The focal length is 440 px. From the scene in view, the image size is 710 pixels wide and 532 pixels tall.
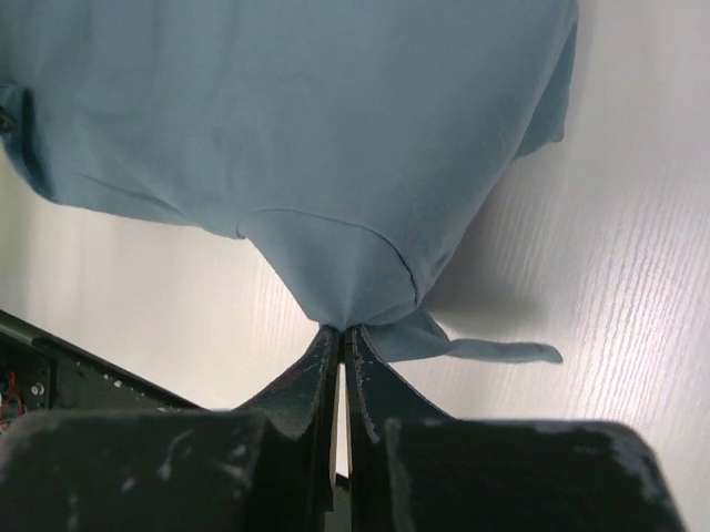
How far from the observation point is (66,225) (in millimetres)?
452

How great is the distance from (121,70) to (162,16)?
66 mm

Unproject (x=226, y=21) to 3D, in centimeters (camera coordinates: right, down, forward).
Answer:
(-9.8, -19.0, 33.0)

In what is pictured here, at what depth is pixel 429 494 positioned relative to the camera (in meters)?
0.03

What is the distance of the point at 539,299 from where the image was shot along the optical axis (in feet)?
0.89

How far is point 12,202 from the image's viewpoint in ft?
1.59

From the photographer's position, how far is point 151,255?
40.7 cm

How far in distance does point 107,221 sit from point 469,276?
0.35 m

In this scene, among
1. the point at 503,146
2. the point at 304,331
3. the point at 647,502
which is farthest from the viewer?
the point at 304,331

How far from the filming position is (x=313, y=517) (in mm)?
62

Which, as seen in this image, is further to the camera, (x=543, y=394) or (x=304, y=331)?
(x=304, y=331)

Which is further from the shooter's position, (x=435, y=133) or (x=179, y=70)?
(x=179, y=70)

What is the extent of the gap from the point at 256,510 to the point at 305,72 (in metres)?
0.32

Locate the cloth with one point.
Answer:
(322, 144)

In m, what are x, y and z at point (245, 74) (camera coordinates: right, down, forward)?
(-0.083, -0.149, 0.330)

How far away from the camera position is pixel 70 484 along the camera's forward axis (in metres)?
0.03

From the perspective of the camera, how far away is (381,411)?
7.5 centimetres

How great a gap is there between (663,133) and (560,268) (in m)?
0.09
